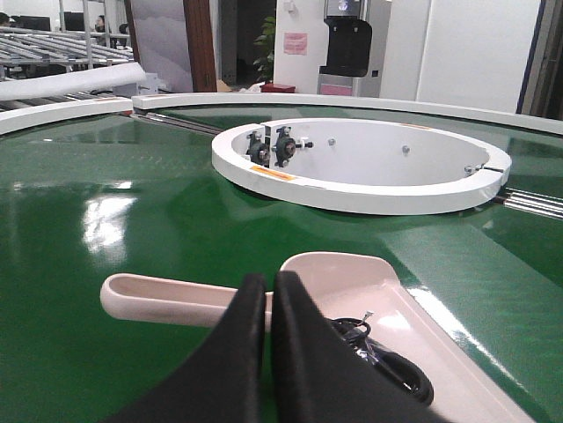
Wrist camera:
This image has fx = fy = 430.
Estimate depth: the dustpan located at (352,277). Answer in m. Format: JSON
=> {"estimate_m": 0.442}
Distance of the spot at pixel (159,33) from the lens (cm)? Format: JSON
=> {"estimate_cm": 202.6}
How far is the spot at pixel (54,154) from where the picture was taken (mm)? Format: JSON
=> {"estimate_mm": 874}
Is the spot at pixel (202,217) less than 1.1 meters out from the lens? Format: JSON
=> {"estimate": true}
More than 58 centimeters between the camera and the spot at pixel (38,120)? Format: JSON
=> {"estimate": true}
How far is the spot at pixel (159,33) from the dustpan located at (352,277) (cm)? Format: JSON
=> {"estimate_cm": 187.7}
